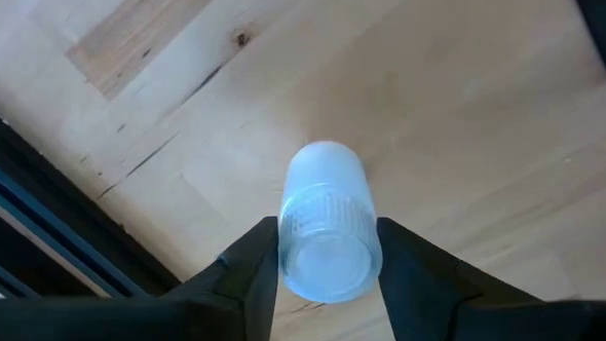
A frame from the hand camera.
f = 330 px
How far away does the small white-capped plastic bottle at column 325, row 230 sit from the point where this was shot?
0.090 m.
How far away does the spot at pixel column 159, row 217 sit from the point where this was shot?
0.170 m.
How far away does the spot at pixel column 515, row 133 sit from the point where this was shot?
0.136 m.
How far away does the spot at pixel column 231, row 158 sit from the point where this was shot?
0.153 m.
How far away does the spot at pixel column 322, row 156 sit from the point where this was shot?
0.130 m.
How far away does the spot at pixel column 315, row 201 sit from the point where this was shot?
0.100 m.
